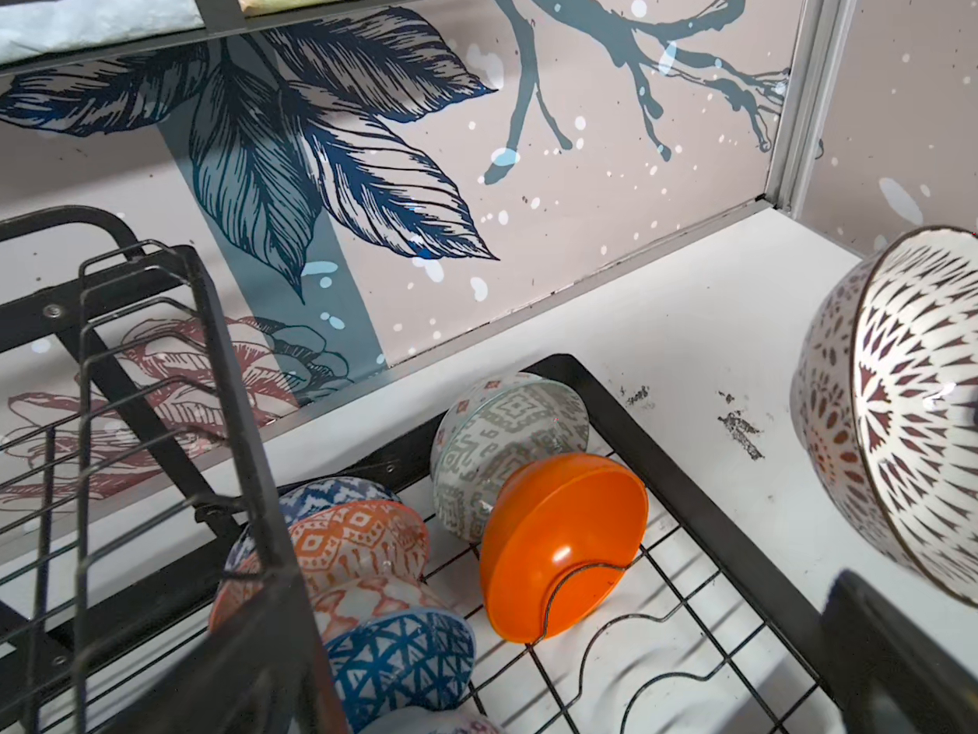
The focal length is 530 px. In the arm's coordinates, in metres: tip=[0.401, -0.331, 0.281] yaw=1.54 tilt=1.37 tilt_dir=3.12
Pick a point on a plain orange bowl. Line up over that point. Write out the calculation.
Plain orange bowl: at (562, 543)
Spot straight below the gripper: below the picture
Error right in the picture ≈ -0.004 m
Error up in the picture ≈ 0.121 m
Picture right, in the arm's axes = (cos(yaw), sin(yaw)) = (cos(1.54), sin(1.54)) = (0.031, 1.000)
Picture up, in the arm's axes = (-sin(yaw), cos(yaw)) = (-1.000, 0.031)
Move = error right × picture right + error up × picture up = -0.004 × (0.031, 1.000) + 0.121 × (-1.000, 0.031) = (-0.121, 0.000) m
Goal = tip + move = (0.401, -0.331) + (-0.121, 0.000) = (0.280, -0.331) m
Distance to move = √((-0.121)² + 0.000²) = 0.121 m
Lined up already (within 0.02 m)? 0.121 ≥ 0.02, so no
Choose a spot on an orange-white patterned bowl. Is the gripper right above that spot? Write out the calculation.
Orange-white patterned bowl: at (352, 543)
Spot straight below the gripper: below the picture
Error right in the picture ≈ -0.115 m
Error up in the picture ≈ 0.102 m
Picture right, in the arm's axes = (cos(yaw), sin(yaw)) = (cos(1.54), sin(1.54)) = (0.031, 1.000)
Picture up, in the arm's axes = (-sin(yaw), cos(yaw)) = (-1.000, 0.031)
Move = error right × picture right + error up × picture up = -0.115 × (0.031, 1.000) + 0.102 × (-1.000, 0.031) = (-0.106, -0.112) m
Goal = tip + move = (0.401, -0.331) + (-0.106, -0.112) = (0.295, -0.443) m
Distance to move = √((-0.106)² + (-0.112)²) = 0.154 m
Lined up (within 0.02 m)? 0.154 ≥ 0.02, so no
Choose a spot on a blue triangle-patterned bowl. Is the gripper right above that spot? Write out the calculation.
Blue triangle-patterned bowl: at (400, 655)
Spot straight below the gripper: below the picture
Error right in the picture ≈ -0.079 m
Error up in the picture ≈ 0.052 m
Picture right, in the arm's axes = (cos(yaw), sin(yaw)) = (cos(1.54), sin(1.54)) = (0.031, 1.000)
Picture up, in the arm's axes = (-sin(yaw), cos(yaw)) = (-1.000, 0.031)
Move = error right × picture right + error up × picture up = -0.079 × (0.031, 1.000) + 0.052 × (-1.000, 0.031) = (-0.054, -0.077) m
Goal = tip + move = (0.401, -0.331) + (-0.054, -0.077) = (0.347, -0.408) m
Distance to move = √((-0.054)² + (-0.077)²) = 0.094 m
Lined up (within 0.02 m)? 0.094 ≥ 0.02, so no
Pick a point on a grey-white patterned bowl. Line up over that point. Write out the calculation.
Grey-white patterned bowl: at (505, 438)
Spot straight below the gripper: below the picture
Error right in the picture ≈ -0.039 m
Error up in the picture ≈ 0.170 m
Picture right, in the arm's axes = (cos(yaw), sin(yaw)) = (cos(1.54), sin(1.54)) = (0.031, 1.000)
Picture up, in the arm's axes = (-sin(yaw), cos(yaw)) = (-1.000, 0.031)
Move = error right × picture right + error up × picture up = -0.039 × (0.031, 1.000) + 0.170 × (-1.000, 0.031) = (-0.171, -0.034) m
Goal = tip + move = (0.401, -0.331) + (-0.171, -0.034) = (0.230, -0.365) m
Distance to move = √((-0.171)² + (-0.034)²) = 0.174 m
Lined up already (within 0.02 m)? 0.174 ≥ 0.02, so no
